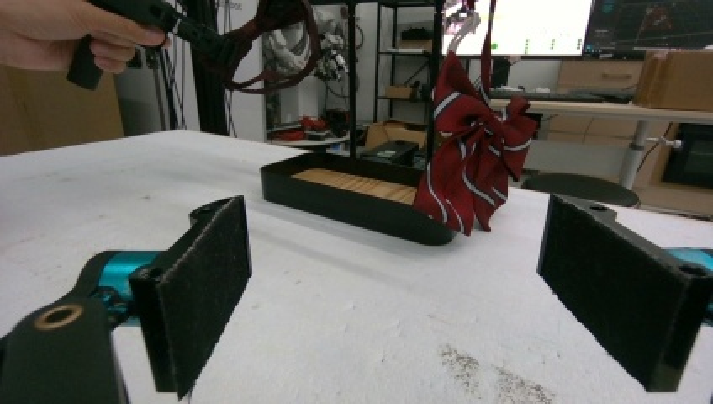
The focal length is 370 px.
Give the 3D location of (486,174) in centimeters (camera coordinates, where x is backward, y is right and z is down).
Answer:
(-29.8, 10.6, -2.2)

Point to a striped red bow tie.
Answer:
(475, 152)

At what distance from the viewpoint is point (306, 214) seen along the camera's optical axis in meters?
0.33

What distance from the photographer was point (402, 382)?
162 mm

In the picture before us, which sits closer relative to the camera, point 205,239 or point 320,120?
point 205,239

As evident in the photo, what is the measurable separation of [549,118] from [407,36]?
1.62 metres

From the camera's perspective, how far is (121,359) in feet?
0.56

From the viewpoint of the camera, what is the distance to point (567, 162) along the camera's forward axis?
1.73m

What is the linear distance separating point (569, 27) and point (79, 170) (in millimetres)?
1719

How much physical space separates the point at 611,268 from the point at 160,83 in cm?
234.2

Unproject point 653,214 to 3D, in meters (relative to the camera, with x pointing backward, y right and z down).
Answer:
(-0.351, 0.287, 0.013)

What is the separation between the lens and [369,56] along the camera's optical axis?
324.9 cm

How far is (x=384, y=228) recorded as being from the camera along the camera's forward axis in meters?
0.30

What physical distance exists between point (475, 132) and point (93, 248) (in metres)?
0.29

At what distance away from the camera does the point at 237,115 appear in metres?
2.44

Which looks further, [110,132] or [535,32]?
[110,132]

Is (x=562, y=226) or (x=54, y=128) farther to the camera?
(x=54, y=128)

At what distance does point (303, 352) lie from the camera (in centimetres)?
17.8
